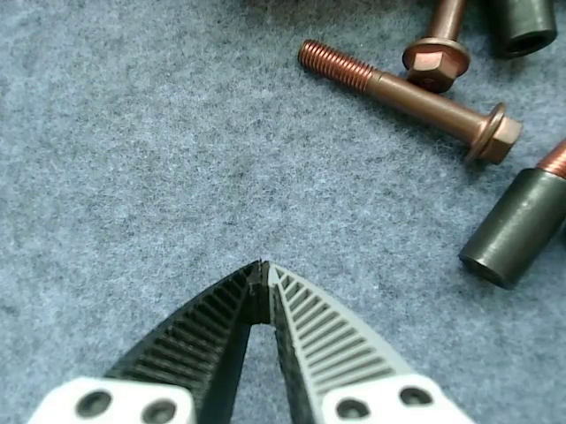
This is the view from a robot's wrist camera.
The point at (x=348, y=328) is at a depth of 9.2 cm.
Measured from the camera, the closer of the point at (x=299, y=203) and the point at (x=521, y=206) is the point at (x=521, y=206).
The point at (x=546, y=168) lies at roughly 11.5 cm from the camera.
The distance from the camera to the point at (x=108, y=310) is 13.1 cm.
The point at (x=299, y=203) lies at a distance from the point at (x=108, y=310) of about 7.1 cm.
